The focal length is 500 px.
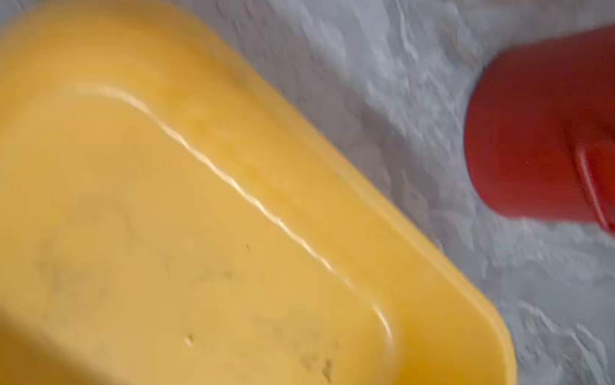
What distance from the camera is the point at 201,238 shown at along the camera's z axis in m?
0.221

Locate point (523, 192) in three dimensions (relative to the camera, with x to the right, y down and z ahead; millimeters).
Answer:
(105, 2, 280)

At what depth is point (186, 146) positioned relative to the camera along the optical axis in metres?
0.216

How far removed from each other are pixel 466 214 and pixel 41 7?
236mm

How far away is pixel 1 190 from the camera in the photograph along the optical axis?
6.91 inches

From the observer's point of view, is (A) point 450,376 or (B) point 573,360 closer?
(A) point 450,376

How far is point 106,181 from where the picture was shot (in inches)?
7.79

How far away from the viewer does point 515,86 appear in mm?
274

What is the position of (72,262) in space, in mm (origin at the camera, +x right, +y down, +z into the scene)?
(-98, 27, 191)

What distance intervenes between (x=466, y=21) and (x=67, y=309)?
244 mm

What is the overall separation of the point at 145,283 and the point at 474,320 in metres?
0.142

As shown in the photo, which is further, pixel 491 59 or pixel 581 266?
pixel 581 266

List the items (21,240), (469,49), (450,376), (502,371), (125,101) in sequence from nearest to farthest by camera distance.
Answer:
(21,240) < (125,101) < (502,371) < (450,376) < (469,49)

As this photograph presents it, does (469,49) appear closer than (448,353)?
No

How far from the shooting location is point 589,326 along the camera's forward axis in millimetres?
361

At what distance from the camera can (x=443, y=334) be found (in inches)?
9.87

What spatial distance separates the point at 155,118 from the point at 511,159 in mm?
176

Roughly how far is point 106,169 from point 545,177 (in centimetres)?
20.2

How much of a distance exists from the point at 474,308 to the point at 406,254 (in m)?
0.034

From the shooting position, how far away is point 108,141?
198mm

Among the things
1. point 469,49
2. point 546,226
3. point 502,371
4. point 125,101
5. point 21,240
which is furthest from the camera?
point 546,226

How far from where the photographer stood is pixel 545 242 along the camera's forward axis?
33.5cm

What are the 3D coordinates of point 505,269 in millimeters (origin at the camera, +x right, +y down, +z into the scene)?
(112, 44, 320)
